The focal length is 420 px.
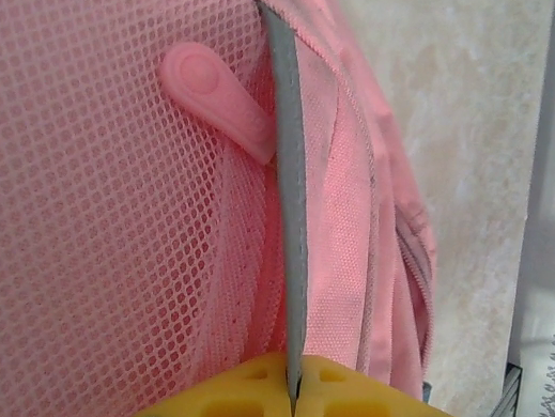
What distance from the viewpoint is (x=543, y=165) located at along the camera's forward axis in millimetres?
534

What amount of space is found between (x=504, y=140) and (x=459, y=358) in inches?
9.13

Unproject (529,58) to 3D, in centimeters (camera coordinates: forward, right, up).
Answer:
(40.5, 24.7, 14.7)

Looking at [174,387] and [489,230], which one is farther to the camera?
[489,230]

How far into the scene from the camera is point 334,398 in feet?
0.230

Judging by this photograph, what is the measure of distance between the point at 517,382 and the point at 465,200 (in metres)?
0.449

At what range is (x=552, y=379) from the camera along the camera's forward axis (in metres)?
0.609

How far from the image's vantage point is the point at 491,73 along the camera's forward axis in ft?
1.154

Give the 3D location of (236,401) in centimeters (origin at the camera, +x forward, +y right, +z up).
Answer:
(7.1, -0.7, -3.3)

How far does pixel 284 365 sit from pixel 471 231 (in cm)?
35.5

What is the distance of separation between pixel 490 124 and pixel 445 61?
0.106 meters

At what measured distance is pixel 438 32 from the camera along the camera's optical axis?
0.283 metres

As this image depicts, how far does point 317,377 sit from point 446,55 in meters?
0.281

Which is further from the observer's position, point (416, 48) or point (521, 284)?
point (521, 284)

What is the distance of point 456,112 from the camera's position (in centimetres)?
32.2

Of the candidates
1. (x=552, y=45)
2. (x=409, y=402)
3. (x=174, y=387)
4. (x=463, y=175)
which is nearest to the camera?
(x=409, y=402)

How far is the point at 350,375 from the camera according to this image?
78 millimetres

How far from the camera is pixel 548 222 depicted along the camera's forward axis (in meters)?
0.551

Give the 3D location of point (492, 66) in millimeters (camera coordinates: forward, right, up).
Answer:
(349, 181, 119)

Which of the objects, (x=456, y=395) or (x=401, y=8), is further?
(x=456, y=395)

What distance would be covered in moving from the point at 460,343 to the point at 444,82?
275mm

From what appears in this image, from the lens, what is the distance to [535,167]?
0.542 m

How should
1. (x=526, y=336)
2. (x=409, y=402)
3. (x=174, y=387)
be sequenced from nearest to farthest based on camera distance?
1. (x=409, y=402)
2. (x=174, y=387)
3. (x=526, y=336)
